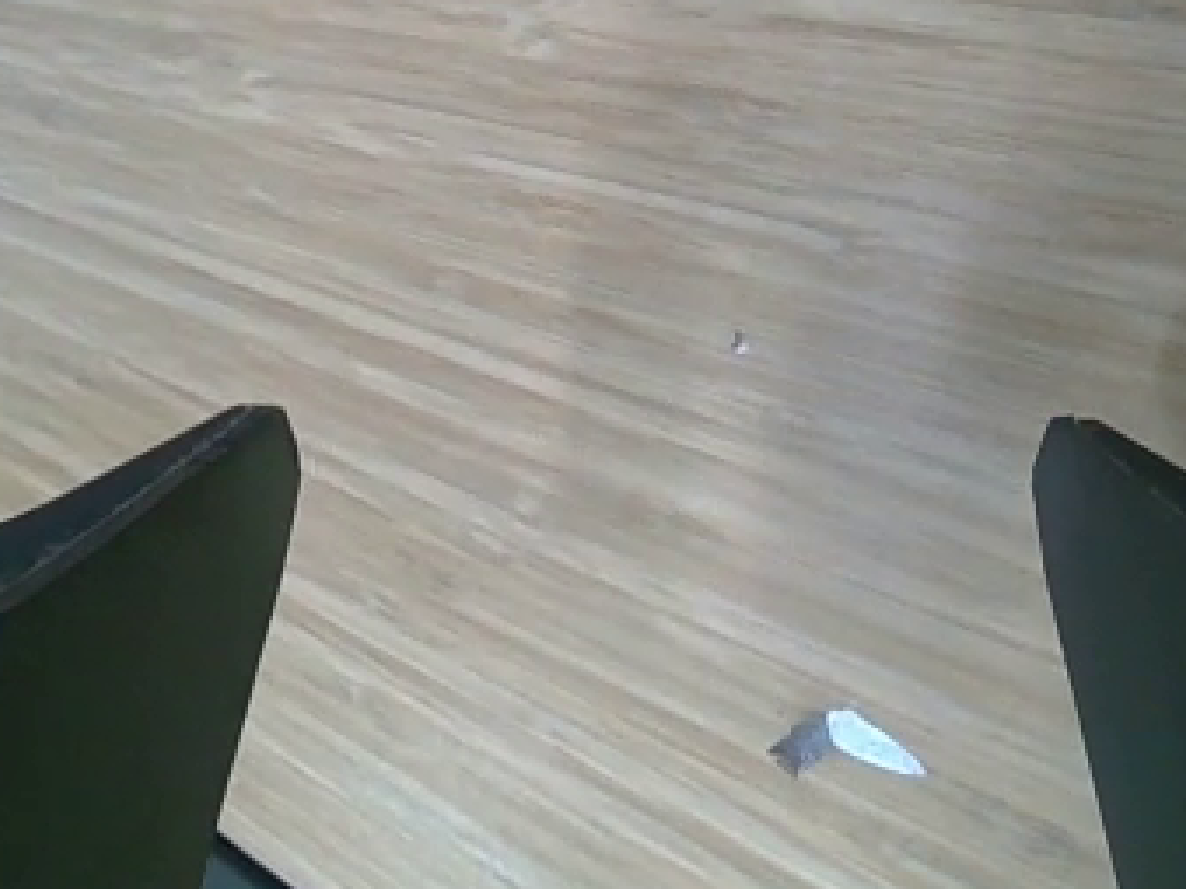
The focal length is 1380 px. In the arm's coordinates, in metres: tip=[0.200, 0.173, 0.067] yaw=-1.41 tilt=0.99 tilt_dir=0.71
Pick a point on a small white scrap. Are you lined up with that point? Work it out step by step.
Small white scrap: pixel (865, 740)
Where the gripper would land if lowered straight down: (906, 386)
Error right in the image: about -0.007 m
Error up in the image: about -0.054 m
Image right, in the arm's axes = (cos(yaw), sin(yaw)) = (cos(-1.41), sin(-1.41)) = (0.160, -0.987)
Image up, in the arm's axes = (-sin(yaw), cos(yaw)) = (0.987, 0.160)
Move = error right * image right + error up * image up = -0.007 * (0.160, -0.987) + (-0.054) * (0.987, 0.160) = (-0.054, -0.002) m
New position = tip + move = (0.200, 0.173) + (-0.054, -0.002) = (0.146, 0.171) m
Length of the move = sqrt((-0.054)^2 + (-0.002)^2) = 0.054 m
Lined up (within 0.02 m)? 0.054 >= 0.02, so no
